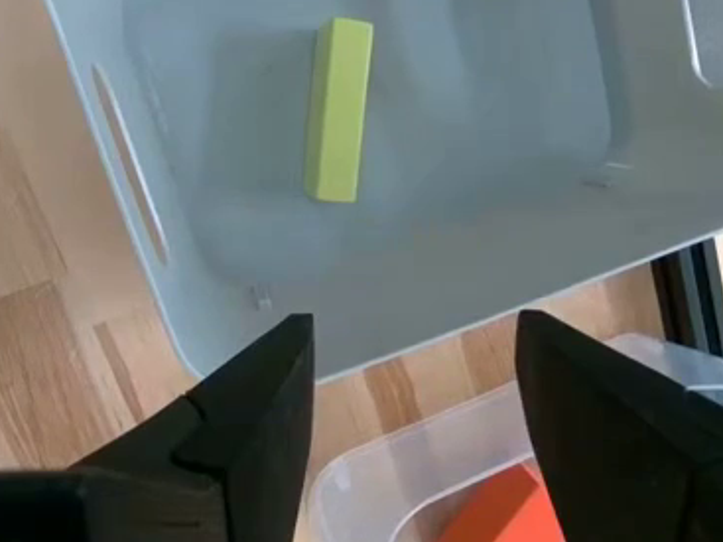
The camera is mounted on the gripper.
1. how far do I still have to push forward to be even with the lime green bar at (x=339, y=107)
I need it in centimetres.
The lime green bar at (x=339, y=107) is 12cm ahead.
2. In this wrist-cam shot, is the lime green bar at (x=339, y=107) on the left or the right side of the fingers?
Confirmed: left.
